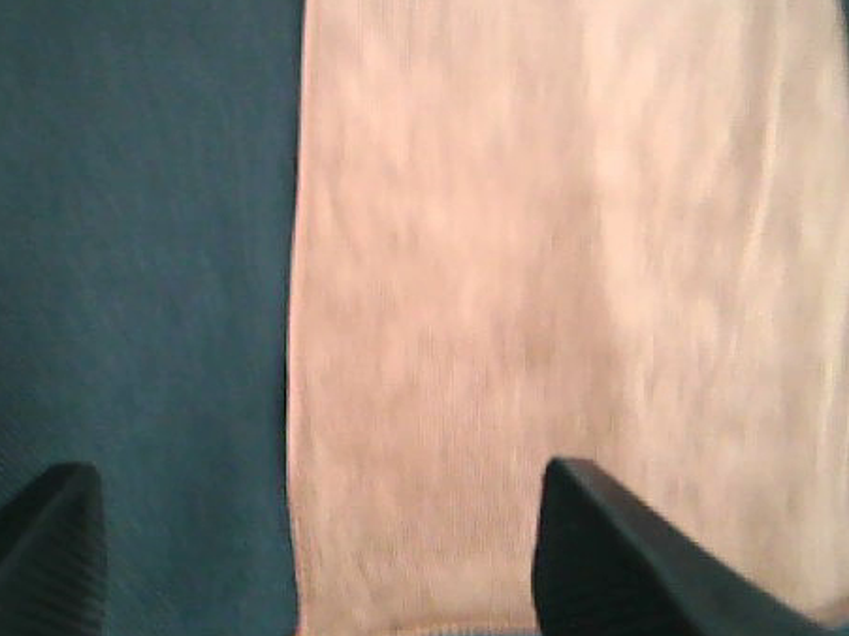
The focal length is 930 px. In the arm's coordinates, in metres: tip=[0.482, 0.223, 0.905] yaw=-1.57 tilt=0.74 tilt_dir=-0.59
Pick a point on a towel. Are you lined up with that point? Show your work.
Towel: at (569, 251)
Where the gripper would land if it went straight down: (35, 513)
Offset right in the image ≈ 0.210 m
Offset up in the image ≈ 0.108 m
Image right, in the arm's axes = (cos(yaw), sin(yaw)) = (cos(-1.57), sin(-1.57)) = (0.001, -1.000)
Image up, in the arm's axes = (-sin(yaw), cos(yaw)) = (1.000, 0.001)
Move = offset right × image right + offset up × image up = 0.210 × (0.001, -1.000) + 0.108 × (1.000, 0.001) = (0.108, -0.210) m
Goal = tip + move = (0.482, 0.223) + (0.108, -0.210) = (0.590, 0.013) m
Distance to move = √(0.108² + (-0.210)²) = 0.236 m
Lined up (within 0.02 m)? 0.236 ≥ 0.02, so no
